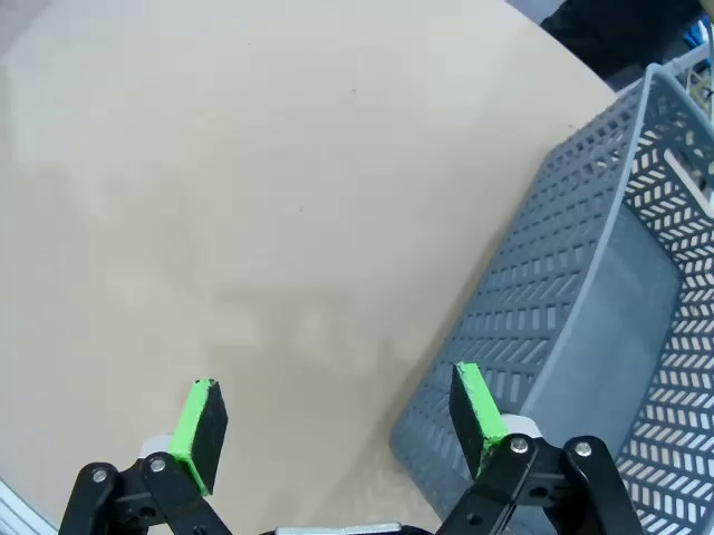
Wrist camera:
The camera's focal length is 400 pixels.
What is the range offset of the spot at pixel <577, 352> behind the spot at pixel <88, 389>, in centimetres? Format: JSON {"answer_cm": 6.7}
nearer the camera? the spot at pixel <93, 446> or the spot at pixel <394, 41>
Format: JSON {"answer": "spot at pixel <93, 446>"}
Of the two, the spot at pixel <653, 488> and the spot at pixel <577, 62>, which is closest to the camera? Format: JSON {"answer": "spot at pixel <653, 488>"}
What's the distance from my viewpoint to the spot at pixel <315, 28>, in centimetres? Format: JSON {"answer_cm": 27.0}
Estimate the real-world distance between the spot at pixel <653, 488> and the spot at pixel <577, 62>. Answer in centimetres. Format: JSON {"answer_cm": 39.4}
